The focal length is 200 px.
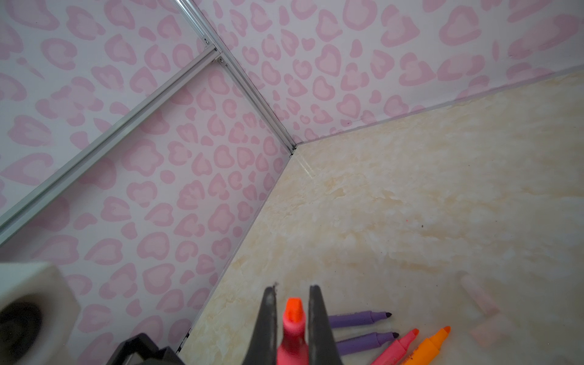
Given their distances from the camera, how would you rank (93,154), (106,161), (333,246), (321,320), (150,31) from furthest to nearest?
(150,31) → (106,161) → (93,154) → (333,246) → (321,320)

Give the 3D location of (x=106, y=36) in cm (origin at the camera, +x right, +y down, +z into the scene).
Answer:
(-43.0, -32.4, 48.0)

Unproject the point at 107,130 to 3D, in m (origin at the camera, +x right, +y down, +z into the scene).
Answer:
(-0.397, -0.107, 0.444)

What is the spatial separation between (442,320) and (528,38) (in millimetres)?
458

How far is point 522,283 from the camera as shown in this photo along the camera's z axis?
8.67 inches

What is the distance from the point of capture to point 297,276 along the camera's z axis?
40.3 centimetres

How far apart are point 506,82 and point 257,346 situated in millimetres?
594

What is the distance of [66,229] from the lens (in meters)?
0.426

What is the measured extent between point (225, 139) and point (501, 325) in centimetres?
68.7

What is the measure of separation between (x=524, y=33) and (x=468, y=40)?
0.074m

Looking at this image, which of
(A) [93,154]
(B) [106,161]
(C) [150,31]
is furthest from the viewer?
(C) [150,31]

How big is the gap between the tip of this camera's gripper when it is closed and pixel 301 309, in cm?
1.8

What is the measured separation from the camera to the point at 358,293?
31.6 cm

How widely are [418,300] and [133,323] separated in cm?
61.7

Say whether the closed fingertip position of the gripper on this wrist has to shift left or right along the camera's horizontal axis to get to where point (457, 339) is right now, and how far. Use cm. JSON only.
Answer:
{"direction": "right", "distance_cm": 18.4}

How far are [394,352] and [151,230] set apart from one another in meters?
0.564

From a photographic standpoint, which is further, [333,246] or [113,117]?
[113,117]

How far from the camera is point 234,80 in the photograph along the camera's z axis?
2.270 feet

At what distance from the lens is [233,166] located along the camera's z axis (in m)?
0.686

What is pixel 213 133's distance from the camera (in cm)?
64.3

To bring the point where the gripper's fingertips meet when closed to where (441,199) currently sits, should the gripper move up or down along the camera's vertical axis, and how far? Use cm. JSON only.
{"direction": "up", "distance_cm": 2.5}

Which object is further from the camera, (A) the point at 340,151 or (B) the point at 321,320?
(A) the point at 340,151

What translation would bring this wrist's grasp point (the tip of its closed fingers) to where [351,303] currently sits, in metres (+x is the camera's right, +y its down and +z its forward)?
(0.094, 0.121, 0.218)

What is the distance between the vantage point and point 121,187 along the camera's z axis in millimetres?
490

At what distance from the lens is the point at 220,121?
66.2 cm

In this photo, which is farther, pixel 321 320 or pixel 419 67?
pixel 419 67

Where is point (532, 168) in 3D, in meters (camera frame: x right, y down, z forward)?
(0.331, -0.019, 0.279)
